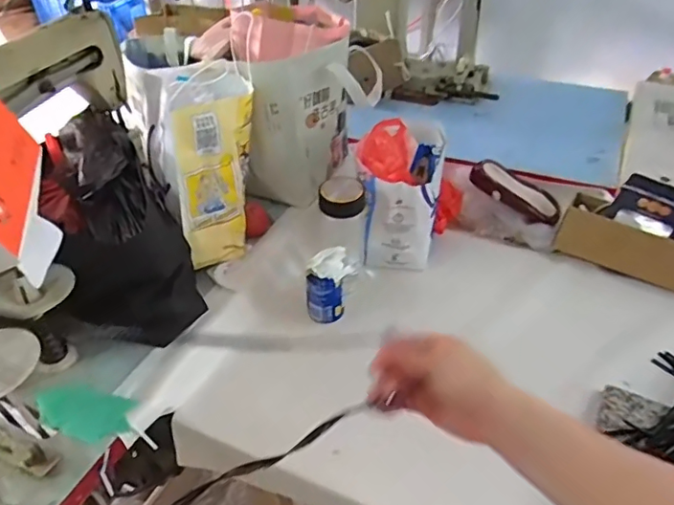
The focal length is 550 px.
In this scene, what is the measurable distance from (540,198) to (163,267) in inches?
31.21

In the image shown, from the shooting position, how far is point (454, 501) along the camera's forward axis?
74.5cm

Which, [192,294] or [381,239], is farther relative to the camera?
[381,239]

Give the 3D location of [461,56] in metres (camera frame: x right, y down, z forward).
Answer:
(0.331, -0.521, 1.493)

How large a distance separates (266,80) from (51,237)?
1.873 ft

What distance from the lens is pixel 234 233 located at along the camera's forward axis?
0.99 metres

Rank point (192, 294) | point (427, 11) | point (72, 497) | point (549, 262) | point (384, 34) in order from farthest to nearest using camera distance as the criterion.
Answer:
point (427, 11)
point (384, 34)
point (549, 262)
point (192, 294)
point (72, 497)

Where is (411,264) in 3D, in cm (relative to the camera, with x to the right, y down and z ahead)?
(14.0, 2.3, 106.6)

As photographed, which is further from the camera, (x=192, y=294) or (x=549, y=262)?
(x=549, y=262)

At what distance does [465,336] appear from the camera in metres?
1.09

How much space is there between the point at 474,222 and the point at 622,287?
311mm

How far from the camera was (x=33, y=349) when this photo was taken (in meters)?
0.66

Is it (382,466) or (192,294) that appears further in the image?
(192,294)

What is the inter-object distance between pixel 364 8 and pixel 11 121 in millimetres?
1152

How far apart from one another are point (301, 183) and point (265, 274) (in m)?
0.22

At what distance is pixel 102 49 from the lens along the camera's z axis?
857 mm

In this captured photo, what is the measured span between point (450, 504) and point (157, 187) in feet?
2.30

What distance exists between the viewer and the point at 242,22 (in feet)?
3.10

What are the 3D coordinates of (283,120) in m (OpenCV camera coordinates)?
(-0.099, -0.244, 1.023)

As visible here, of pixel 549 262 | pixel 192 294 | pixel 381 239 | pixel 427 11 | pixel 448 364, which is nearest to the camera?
pixel 448 364

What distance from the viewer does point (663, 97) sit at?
1.40 m

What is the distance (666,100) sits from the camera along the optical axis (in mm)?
1405

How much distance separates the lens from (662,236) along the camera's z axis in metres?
1.04
